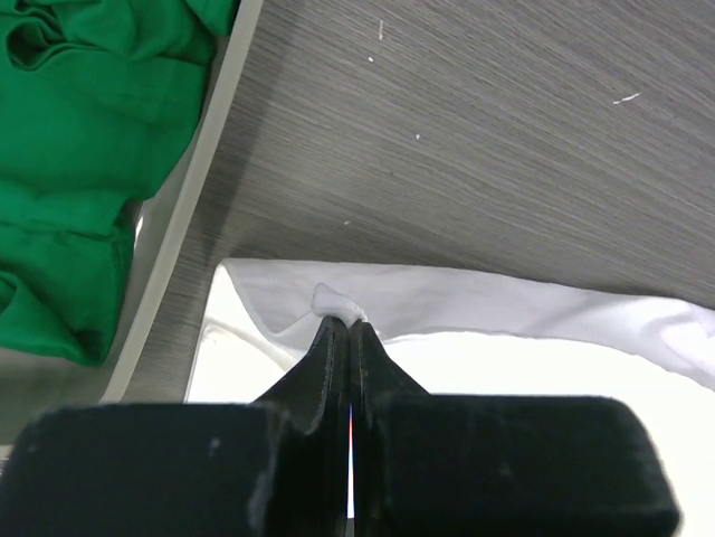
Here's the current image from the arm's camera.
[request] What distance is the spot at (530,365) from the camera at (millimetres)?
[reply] 354 mm
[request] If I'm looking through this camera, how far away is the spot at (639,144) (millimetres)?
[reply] 327 mm
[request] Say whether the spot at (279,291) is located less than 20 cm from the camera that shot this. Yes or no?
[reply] No
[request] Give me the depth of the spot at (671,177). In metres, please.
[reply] 0.342 m
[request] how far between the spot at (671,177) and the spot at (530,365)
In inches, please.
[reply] 7.3 in
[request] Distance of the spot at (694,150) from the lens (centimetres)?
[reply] 34.0 cm
